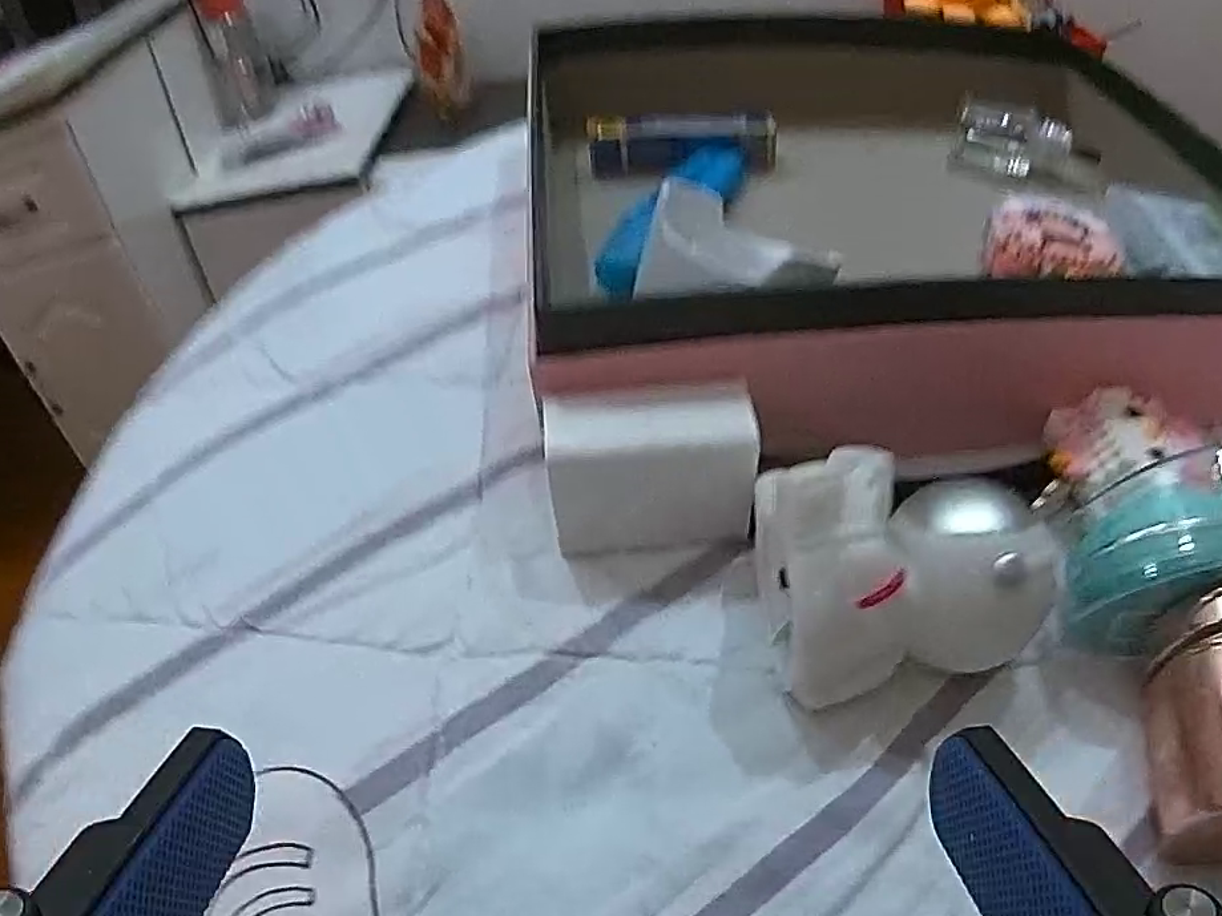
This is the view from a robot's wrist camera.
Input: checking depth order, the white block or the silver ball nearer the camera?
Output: It's the silver ball.
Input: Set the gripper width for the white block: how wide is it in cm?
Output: My estimate is 4.8 cm.
